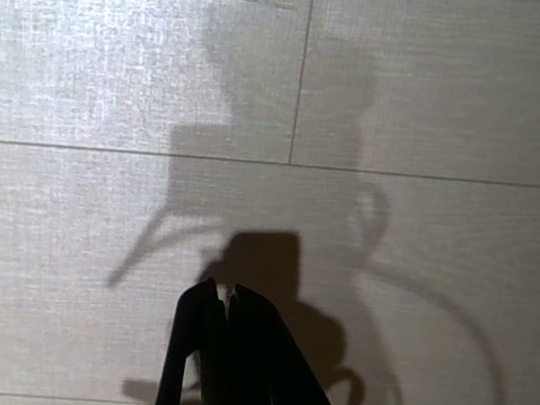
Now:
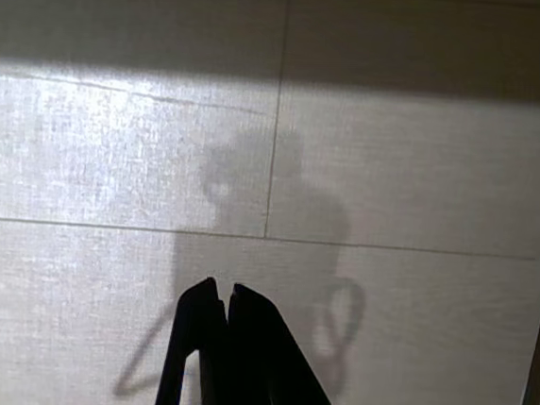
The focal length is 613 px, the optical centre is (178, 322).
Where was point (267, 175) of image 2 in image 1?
[295, 87]
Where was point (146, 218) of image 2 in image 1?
[149, 140]
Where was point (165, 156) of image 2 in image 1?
[172, 62]
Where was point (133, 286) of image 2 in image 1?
[134, 220]
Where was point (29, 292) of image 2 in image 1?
[14, 226]
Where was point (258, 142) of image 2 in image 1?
[285, 45]
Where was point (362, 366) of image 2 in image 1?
[392, 313]
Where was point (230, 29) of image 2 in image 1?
out of view
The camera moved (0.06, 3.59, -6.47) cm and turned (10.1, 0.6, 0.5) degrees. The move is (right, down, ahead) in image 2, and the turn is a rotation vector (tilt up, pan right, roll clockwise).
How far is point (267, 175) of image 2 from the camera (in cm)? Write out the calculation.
In image 1: (295, 87)
Lens distortion: small
Without the rotation = (295, 87) rotated by (-10.1, -0.6, -0.5) degrees = (281, 204)
Parallax in y = 204 - 175 = 29 px
Pixels from centre = 204 - 322 = -118 px
Depth = (focal length * move down - pixels from centre * move ahead) / parallax = (613 * 3.59 - (-118) * (-6.47)) / 29 = (2200.67 - 763.46) / 29 = 1437.21 / 29 = 49.6 cm
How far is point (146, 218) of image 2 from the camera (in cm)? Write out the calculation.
In image 1: (149, 140)
Lens distortion: small
Without the rotation = (149, 140) rotated by (-10.1, -0.6, -0.5) degrees = (143, 253)
Parallax in y = 253 - 218 = 35 px
Pixels from centre = 253 - 322 = -69 px
Depth = (focal length * move down - pixels from centre * move ahead) / parallax = (613 * 3.59 - (-69) * (-6.47)) / 35 = (2200.67 - 446.43) / 35 = 1754.24 / 35 = 50.1 cm
